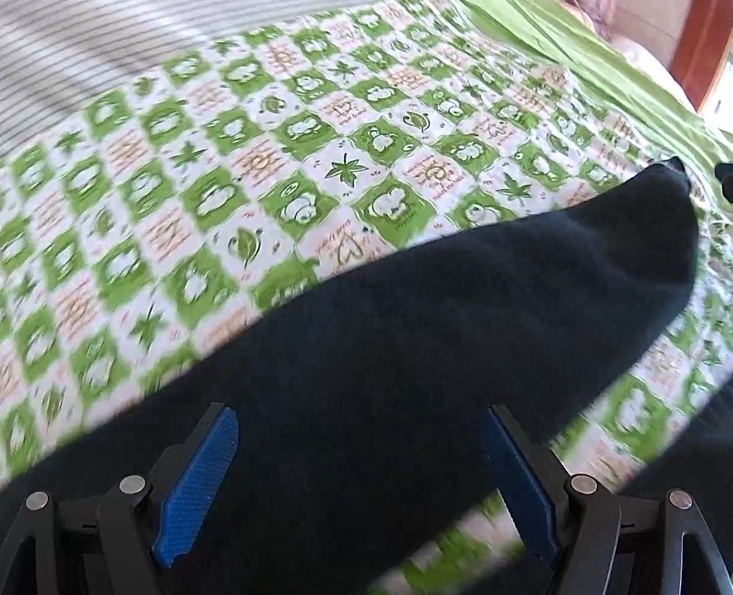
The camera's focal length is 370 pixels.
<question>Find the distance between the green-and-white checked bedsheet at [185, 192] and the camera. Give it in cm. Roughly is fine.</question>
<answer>About 24 centimetres from the camera.</answer>
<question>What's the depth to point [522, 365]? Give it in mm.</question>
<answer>Roughly 176 millimetres.</answer>
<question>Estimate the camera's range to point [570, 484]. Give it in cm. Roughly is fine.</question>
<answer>Maybe 7 centimetres.</answer>
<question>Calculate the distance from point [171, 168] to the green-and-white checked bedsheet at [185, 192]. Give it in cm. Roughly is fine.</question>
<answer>About 3 centimetres.</answer>
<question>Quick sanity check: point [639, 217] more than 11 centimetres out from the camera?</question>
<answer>Yes</answer>
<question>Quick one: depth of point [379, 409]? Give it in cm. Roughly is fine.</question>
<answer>17 centimetres, roughly.</answer>
